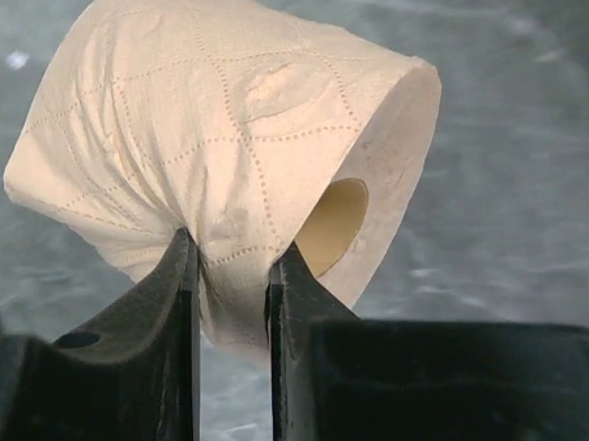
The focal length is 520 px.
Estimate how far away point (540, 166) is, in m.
0.409
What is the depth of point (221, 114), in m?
0.129
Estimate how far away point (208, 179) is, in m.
0.125
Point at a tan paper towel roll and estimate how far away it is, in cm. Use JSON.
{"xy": [230, 123], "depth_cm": 12.7}
